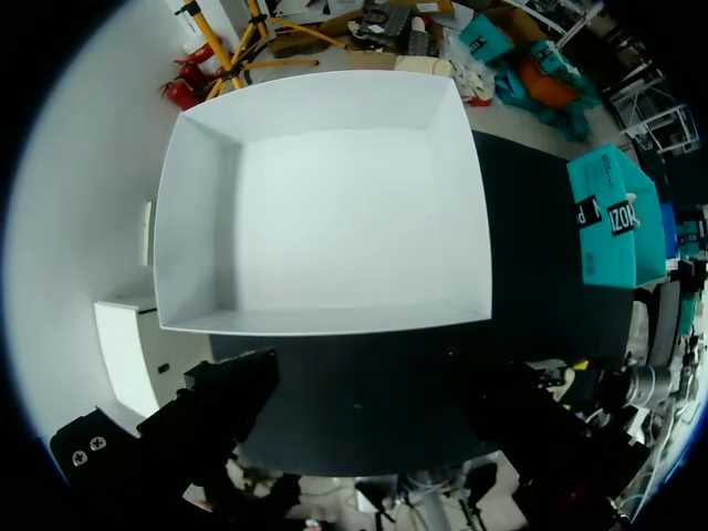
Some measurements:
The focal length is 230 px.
Looking at pixel column 458, row 270 and pixel column 556, row 259, the one further back is pixel column 556, row 259.
Pixel column 535, row 134 lies at a distance from pixel column 458, row 270 of about 52.2 centimeters.
In this image, the depth of pixel column 349, row 436 is roughly 34.8 centimeters.
The distance between the lens and pixel column 332, row 435 is 34.8 centimeters.
From the camera's viewpoint, the closer of pixel column 535, row 134 and pixel column 232, row 266 is pixel column 232, row 266.
The camera is separated from pixel column 376, row 202 by 34.1 centimeters.
